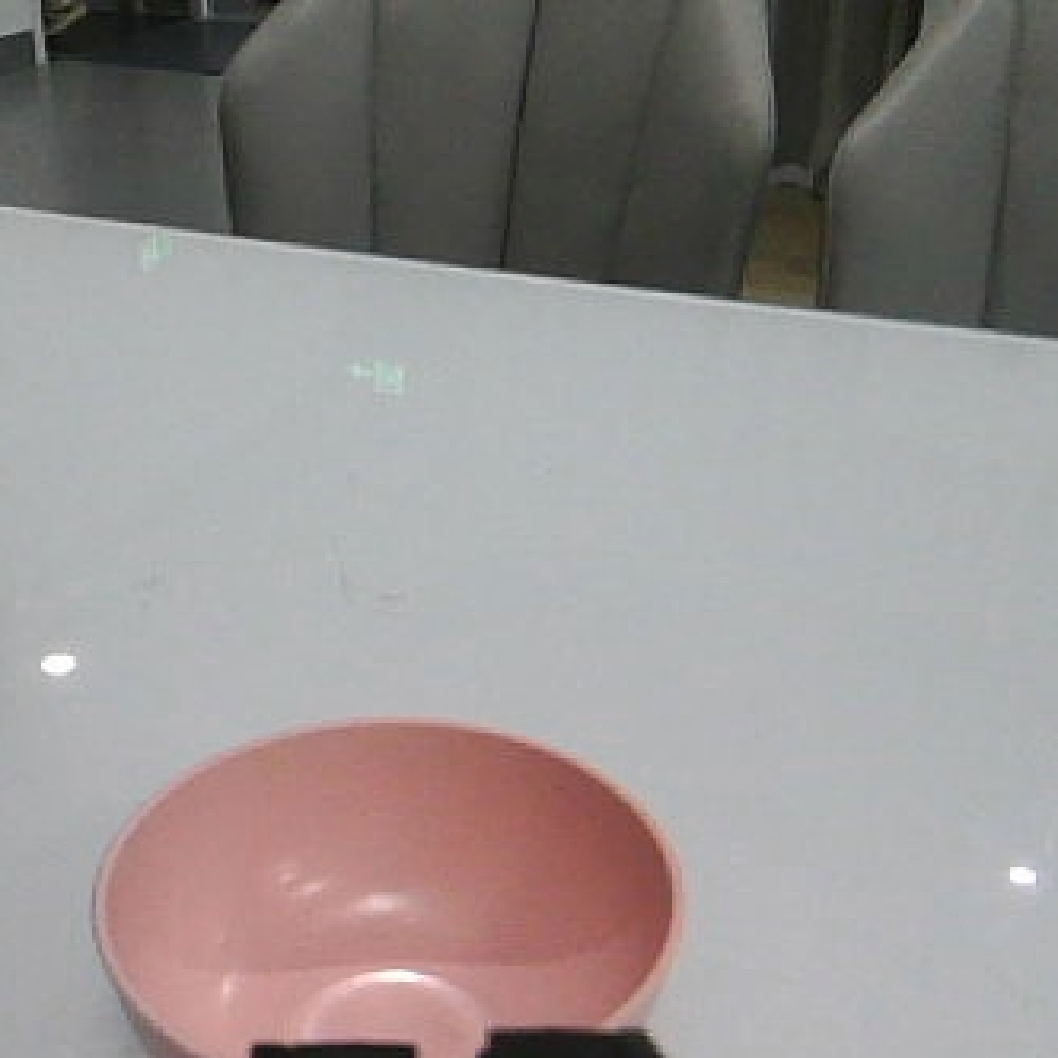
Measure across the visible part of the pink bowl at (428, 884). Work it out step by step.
Physical size ≈ 13.3 cm
Edges: (96, 922), (679, 907)
Size in the image = √((679 - 96)² + (922 - 907)²) = 583 px
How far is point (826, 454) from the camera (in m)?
0.716
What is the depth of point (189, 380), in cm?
78.8
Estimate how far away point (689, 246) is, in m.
1.250
